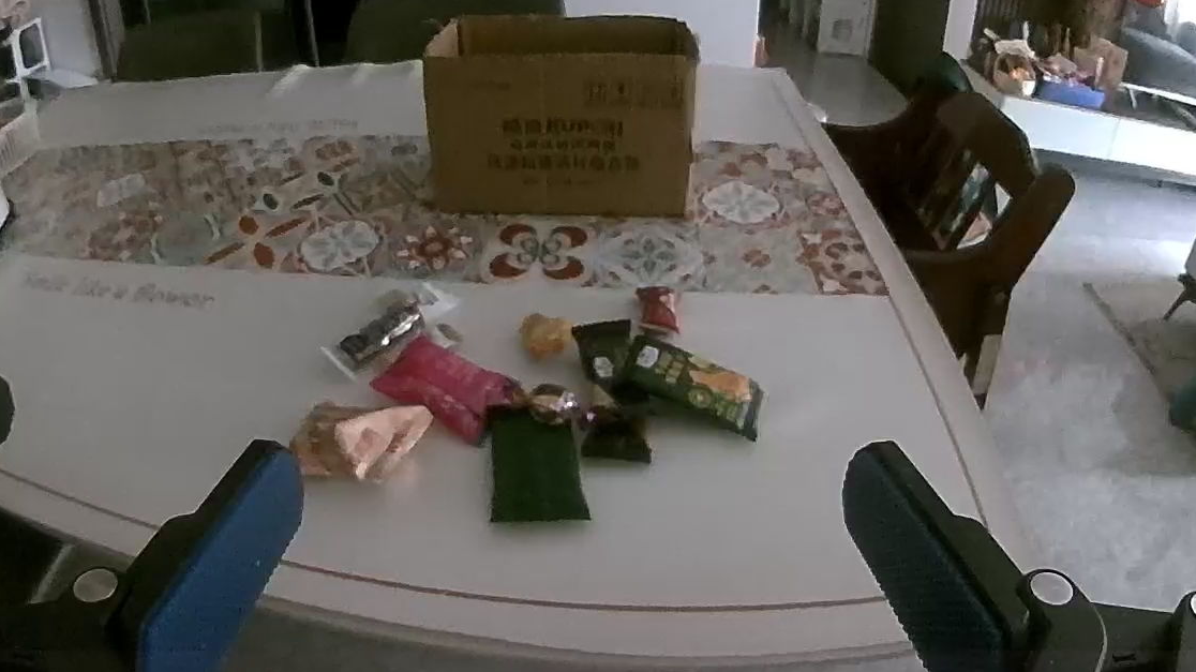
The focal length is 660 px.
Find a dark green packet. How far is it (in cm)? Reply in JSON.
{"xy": [715, 392], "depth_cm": 39.2}
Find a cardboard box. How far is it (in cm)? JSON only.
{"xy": [561, 117], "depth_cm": 55.0}
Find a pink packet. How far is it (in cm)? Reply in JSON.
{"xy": [435, 378], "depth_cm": 39.9}
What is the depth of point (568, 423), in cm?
38.2
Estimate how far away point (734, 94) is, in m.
0.88
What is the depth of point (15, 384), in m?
0.40
